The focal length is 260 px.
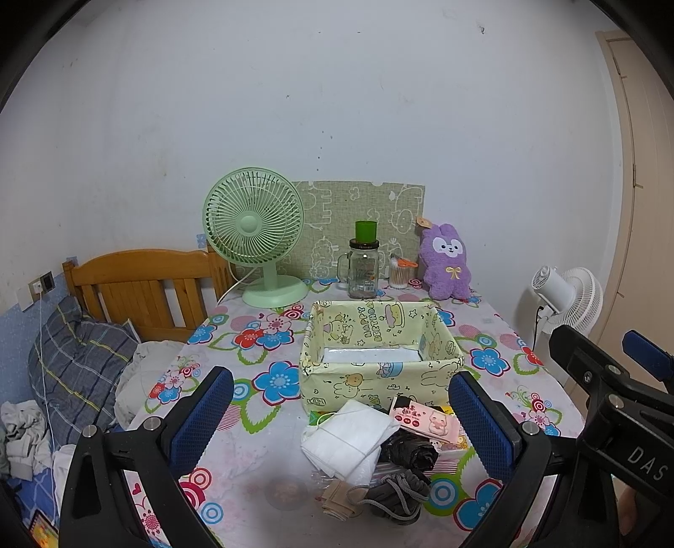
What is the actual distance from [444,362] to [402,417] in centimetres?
8.0

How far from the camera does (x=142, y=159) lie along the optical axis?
57.6cm

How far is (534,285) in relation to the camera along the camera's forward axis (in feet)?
2.219

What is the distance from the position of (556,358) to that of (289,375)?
36.7 centimetres

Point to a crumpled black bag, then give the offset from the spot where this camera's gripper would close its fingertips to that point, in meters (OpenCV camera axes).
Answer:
(409, 453), offset (0.068, 0.121, 0.083)

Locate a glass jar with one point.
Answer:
[363, 270]

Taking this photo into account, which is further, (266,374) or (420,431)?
(266,374)

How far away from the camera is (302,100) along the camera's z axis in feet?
1.806

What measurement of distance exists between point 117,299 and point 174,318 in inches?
11.49

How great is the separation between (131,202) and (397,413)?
97.0 cm

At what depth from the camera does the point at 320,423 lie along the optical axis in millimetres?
286

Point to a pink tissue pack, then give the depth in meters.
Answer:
(426,422), 0.262 meters

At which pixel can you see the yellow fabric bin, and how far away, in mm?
(379, 380), 282 mm

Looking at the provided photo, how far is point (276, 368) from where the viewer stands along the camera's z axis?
40.7cm

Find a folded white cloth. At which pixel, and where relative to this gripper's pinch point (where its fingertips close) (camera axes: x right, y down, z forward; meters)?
[350, 443], offset (0.011, 0.112, 0.097)

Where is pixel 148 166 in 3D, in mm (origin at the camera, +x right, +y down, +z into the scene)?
(-618, -414, 590)

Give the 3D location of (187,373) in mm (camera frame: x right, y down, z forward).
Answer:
(-259, 133, 371)

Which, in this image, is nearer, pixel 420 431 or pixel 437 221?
pixel 420 431

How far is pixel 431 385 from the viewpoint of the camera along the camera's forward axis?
11.37 inches

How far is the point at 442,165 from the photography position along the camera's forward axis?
2.072ft

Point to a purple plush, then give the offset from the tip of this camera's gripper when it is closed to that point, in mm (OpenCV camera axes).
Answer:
(447,266), offset (275, -108, 493)

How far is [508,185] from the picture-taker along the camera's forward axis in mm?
645
